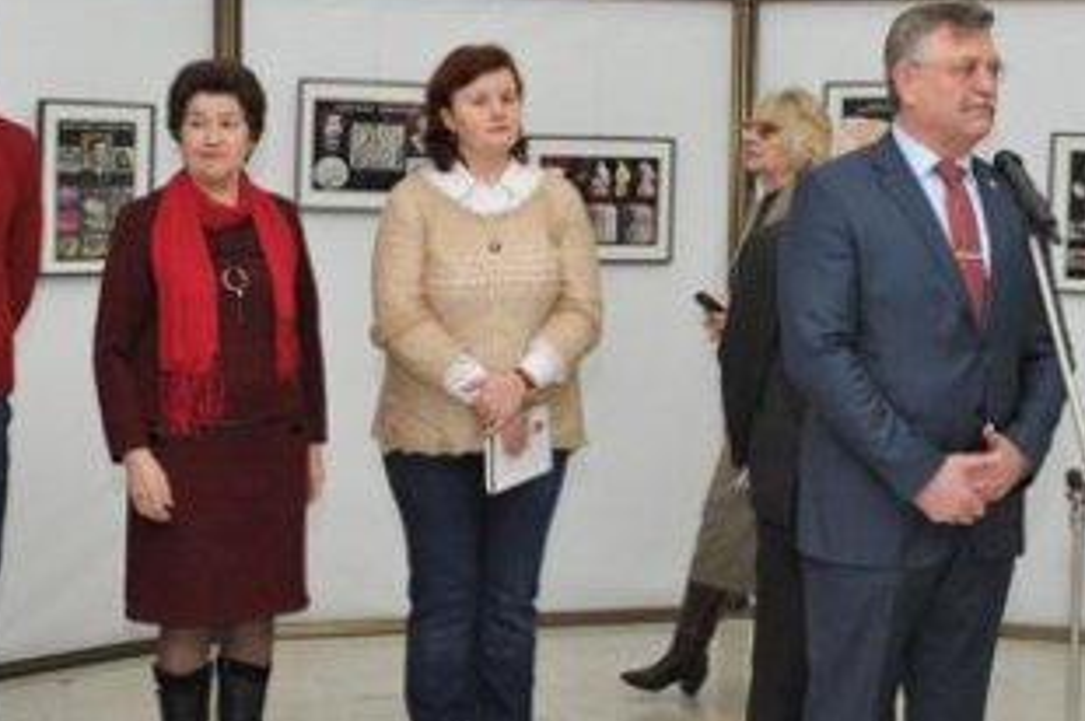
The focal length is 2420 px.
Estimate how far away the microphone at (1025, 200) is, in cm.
409.0
